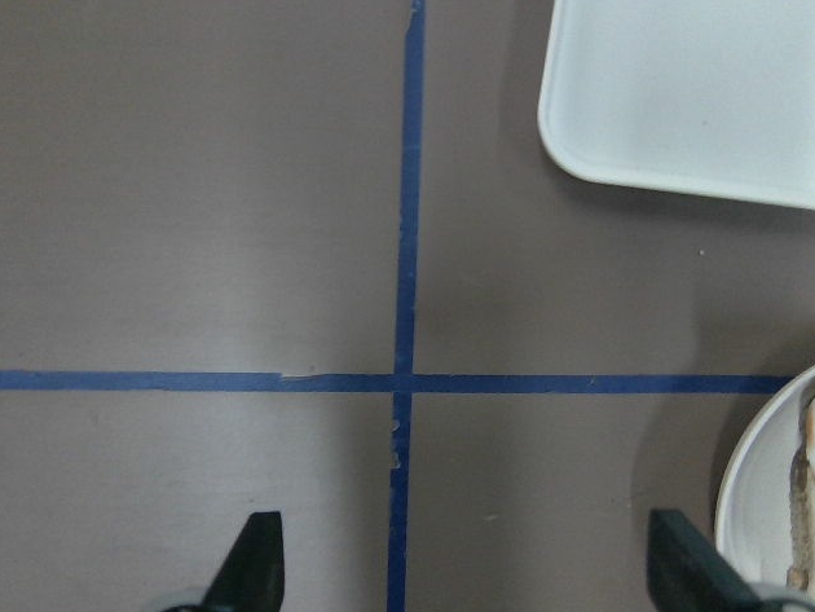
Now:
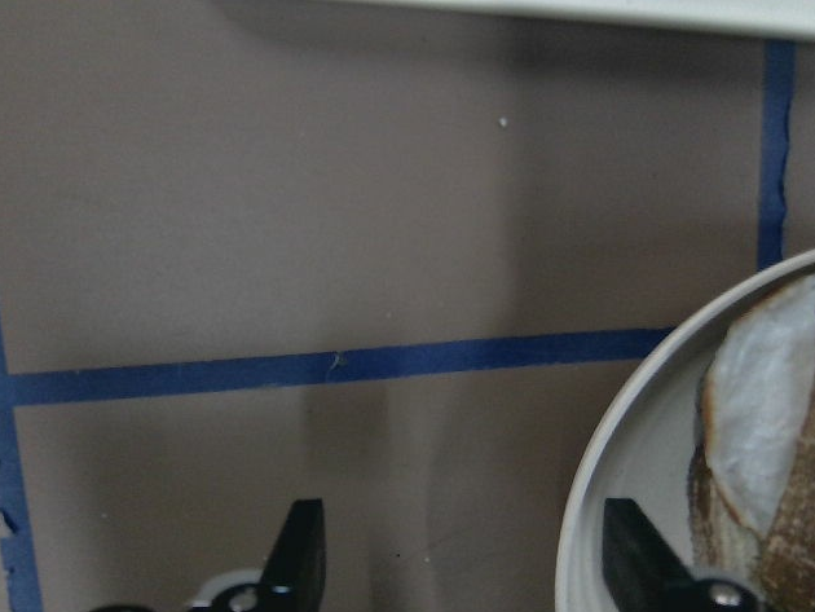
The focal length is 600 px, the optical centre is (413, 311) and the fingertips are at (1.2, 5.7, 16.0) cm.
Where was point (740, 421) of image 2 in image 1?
out of view
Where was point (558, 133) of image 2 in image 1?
[731, 260]
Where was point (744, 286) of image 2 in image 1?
out of view
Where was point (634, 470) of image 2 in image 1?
[759, 462]
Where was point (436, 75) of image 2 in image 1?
[667, 225]
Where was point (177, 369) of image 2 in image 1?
[503, 378]
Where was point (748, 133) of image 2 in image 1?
out of view
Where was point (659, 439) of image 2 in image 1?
[775, 443]
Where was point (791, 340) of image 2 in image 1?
out of view
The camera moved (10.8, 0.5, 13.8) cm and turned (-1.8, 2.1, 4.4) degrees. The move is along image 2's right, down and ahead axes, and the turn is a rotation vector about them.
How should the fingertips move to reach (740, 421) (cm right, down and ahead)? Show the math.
In image 1: out of view, so can't triangulate
Estimated depth ≈ 16.6 cm
Right of the camera = (x - centre x) * depth / focal length = (740 - 413) * 16.6 / 600 = 9.0 cm
Down from the camera = (y - centre y) * depth / focal length = (421 - 311) * 16.6 / 600 = 3.0 cm
From the fingertips = (right, down, depth) - fingertips = (9.0, 3.0, 16.6) - (1.2, 5.7, 16.0) = (7.8, -2.7, 0.6) cm
If I closed now, would that point be between the fingertips? no
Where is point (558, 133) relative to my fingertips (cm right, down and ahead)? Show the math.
In image 1: (731, 260)
Lens distortion: small
Corrected for the turn = (731, 260) rotated by (1.8, -2.1, -4.4) degrees = (699, 219)
Disparity in x = 699 - 558 = 141 px
Pixels from centre = 699 - 413 = 286 px
Depth = (focal length * move right - pixels from centre * move ahead) / disparity = (600 * 10.8 - 286 * 13.8) / 141 = (6480 - 3946.8) / 141 = 2533.2 / 141 = 18.0 cm
Right of the camera = (x - centre x) * depth / focal length = (558 - 413) * 18.0 / 600 = 4.3 cm
Down from the camera = (y - centre y) * depth / focal length = (133 - 311) * 18.0 / 600 = -5.3 cm
From the fingertips = (right, down, depth) - fingertips = (4.3, -5.3, 18.0) - (1.2, 5.7, 16.0) = (3.1, -11.0, 2.0) cm
If I closed now, would that point be between the fingertips? no
